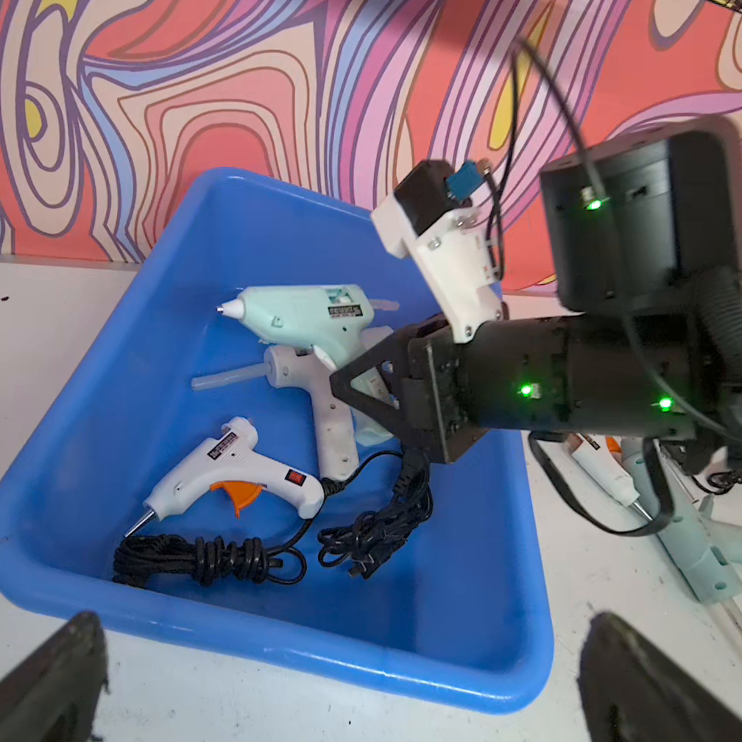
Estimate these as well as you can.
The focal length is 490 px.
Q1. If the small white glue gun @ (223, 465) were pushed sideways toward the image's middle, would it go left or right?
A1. Right.

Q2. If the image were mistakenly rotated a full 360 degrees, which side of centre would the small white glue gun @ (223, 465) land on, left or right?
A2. Left.

